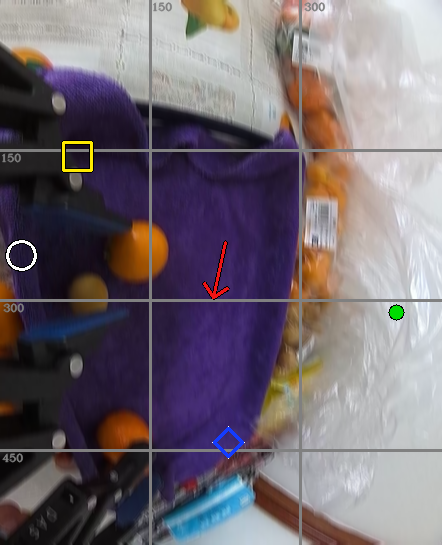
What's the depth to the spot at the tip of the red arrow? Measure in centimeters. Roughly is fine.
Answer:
21 cm.
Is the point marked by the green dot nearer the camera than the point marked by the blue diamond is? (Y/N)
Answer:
Y.
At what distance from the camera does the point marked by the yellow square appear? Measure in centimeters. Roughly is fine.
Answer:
11 cm.
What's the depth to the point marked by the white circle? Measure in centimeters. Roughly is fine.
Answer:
8 cm.
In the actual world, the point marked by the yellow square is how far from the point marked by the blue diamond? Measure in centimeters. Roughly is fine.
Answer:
32 cm.
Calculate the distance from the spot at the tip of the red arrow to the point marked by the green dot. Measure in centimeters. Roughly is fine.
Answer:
17 cm.
